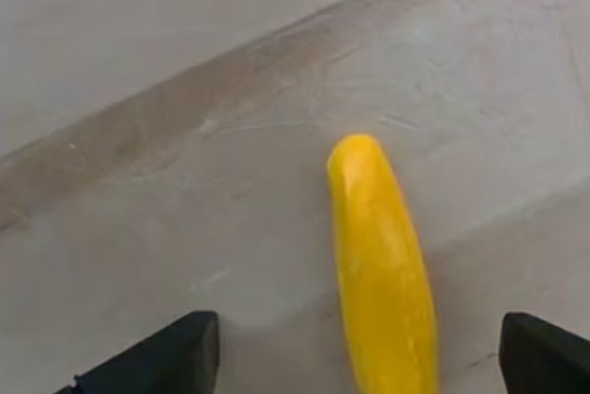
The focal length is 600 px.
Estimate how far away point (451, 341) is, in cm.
12.1
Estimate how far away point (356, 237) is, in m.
0.10
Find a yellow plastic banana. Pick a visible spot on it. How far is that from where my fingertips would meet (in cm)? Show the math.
Where the fingertips would meet: pixel (360, 336), depth ≈ 11.0 cm
Yellow plastic banana: pixel (387, 308), depth ≈ 10.3 cm
Forward = object depth − fingertip depth = 10.3 − 11.0 = -0.7 cm
Right of the fingertips ≈ 0.4 cm
Down from the fingertips ≈ -0.6 cm
Total distance = √(forward² + right² + down²) = √((-0.7)² + 0.4² + (-0.6)²) = 1.0 cm
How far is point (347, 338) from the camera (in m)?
0.11
